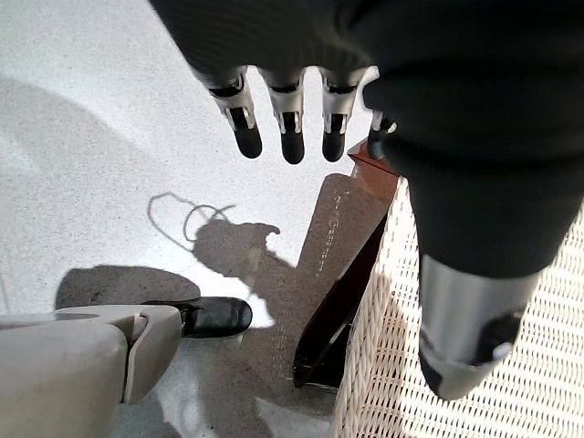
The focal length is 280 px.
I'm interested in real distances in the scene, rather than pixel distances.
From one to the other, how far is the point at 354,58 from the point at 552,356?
37.6cm

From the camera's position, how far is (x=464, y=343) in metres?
0.076

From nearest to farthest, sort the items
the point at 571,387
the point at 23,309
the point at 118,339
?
the point at 118,339, the point at 571,387, the point at 23,309

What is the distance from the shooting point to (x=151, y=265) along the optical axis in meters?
0.532

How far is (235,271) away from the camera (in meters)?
0.563

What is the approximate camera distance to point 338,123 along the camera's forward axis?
0.563 ft

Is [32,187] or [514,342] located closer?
[514,342]

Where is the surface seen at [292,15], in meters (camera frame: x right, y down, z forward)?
(-0.001, -0.046, 0.060)

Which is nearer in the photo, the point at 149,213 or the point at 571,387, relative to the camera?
the point at 571,387

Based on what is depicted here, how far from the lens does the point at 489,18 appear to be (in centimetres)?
4.0

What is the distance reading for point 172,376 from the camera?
52.8 centimetres

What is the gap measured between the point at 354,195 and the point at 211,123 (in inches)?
13.14

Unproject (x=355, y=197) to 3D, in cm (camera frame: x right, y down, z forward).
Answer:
(12.7, -8.4, 63.3)

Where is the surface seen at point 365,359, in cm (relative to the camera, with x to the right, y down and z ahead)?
(5.5, 10.1, 23.5)

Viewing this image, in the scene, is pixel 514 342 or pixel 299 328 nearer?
pixel 514 342

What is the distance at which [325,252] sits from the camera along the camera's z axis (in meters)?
0.608

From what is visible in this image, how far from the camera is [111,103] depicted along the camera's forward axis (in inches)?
21.36

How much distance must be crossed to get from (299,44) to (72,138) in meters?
0.628

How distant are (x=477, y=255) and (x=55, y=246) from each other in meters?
0.640

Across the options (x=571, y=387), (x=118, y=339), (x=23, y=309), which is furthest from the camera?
(x=23, y=309)

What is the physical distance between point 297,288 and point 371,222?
0.733 ft

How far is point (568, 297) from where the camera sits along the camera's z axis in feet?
1.008

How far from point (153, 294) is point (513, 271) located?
1.872ft
